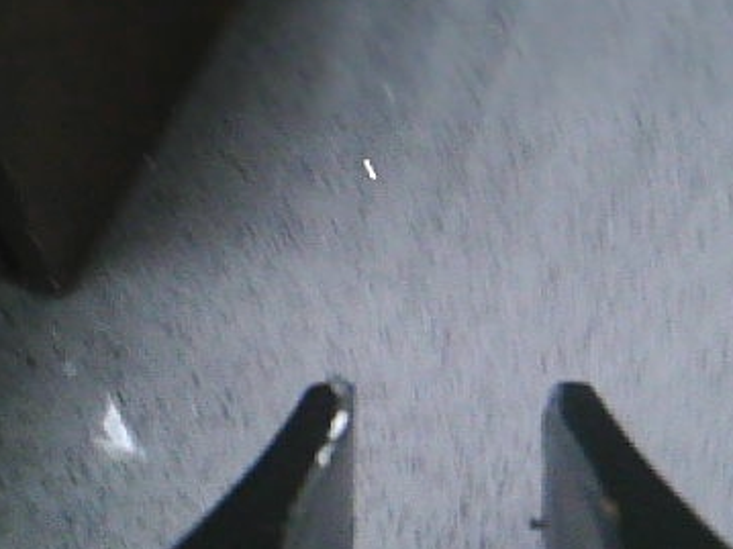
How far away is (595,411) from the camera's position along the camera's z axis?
0.103m

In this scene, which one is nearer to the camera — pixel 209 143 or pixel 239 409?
pixel 239 409

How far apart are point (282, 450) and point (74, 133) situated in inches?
8.40

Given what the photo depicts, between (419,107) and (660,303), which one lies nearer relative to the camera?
(660,303)

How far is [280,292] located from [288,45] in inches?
4.16

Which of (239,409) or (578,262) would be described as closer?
(239,409)

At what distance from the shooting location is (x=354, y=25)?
0.400 m

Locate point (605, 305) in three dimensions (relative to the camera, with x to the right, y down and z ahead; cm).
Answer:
(8.6, 1.1, 35.6)

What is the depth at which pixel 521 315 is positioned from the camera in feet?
1.157

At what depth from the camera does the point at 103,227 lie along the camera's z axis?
0.348 m

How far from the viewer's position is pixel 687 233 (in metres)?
0.371

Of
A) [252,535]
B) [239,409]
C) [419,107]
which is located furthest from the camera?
[419,107]

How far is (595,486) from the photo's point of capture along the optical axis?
90 millimetres

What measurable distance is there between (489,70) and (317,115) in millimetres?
73

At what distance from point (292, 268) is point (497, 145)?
93 millimetres

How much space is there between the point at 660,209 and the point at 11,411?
0.235 m

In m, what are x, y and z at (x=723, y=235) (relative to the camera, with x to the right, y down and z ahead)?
(0.136, -0.014, 0.372)

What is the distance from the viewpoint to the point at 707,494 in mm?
331

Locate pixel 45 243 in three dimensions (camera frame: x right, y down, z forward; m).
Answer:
(-0.093, -0.010, 0.306)

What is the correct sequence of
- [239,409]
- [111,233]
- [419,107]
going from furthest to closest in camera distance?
1. [419,107]
2. [111,233]
3. [239,409]

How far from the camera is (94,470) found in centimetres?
32.2

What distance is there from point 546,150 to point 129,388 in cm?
17.4

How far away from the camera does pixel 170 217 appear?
0.358 m
